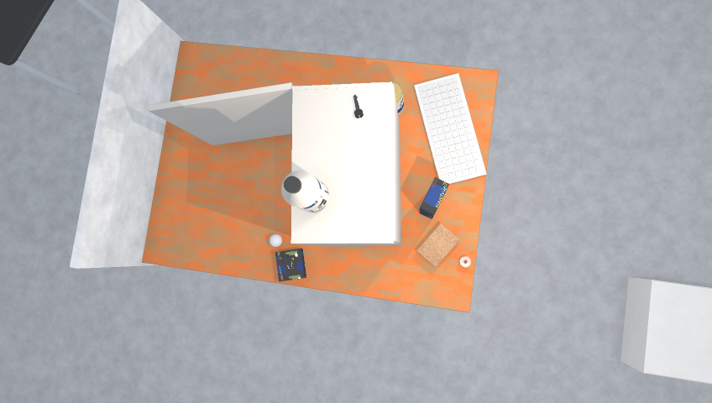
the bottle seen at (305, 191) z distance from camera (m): 0.95
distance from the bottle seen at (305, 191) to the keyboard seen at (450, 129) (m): 0.65
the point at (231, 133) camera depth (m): 1.45
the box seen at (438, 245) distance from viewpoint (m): 1.41
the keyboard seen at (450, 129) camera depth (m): 1.46
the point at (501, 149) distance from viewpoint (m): 2.34
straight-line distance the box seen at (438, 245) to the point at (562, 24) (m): 1.52
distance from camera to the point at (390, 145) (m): 1.10
